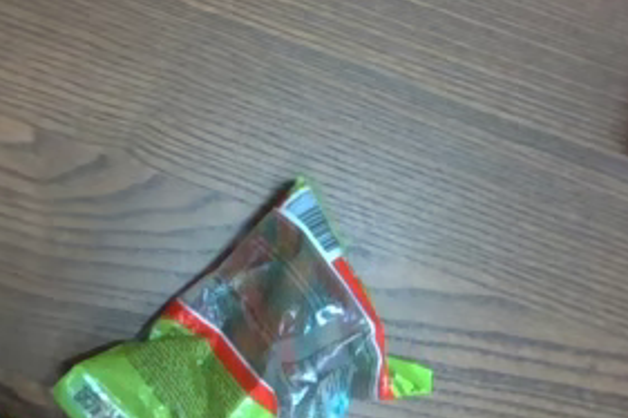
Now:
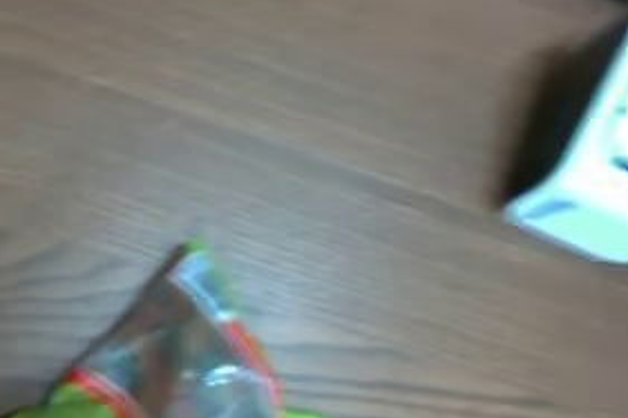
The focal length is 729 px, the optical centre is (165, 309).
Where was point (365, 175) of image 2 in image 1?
[486, 111]
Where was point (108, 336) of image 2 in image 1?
[208, 272]
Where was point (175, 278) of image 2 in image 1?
[284, 212]
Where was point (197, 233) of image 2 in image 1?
[301, 169]
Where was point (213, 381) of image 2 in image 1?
[316, 321]
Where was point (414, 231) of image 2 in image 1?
[536, 173]
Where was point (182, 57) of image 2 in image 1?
out of view
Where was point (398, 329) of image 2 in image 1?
[513, 278]
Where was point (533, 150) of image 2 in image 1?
out of view
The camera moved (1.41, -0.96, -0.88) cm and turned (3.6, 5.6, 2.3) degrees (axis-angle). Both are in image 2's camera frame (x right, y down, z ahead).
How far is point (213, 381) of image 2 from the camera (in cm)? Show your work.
In image 1: (316, 321)
Lens distortion: small
With the camera's turn undone = (316, 321) rotated by (-3.6, -5.6, -2.3) degrees = (245, 362)
Shift in x = 245 − 213 = 32 px
Pixels from centre = 245 − 165 = 80 px
Depth = (focal length × move right − pixels from centre × move ahead) / shift = (729 × 1.41 − 80 × (-0.88)) / 32 = (1027.89 − (-70.4)) / 32 = 1098.29 / 32 = 34.3 cm
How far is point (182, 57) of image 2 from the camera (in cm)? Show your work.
In image 1: out of view, so can't triangulate
Estimated depth ≈ 40.7 cm
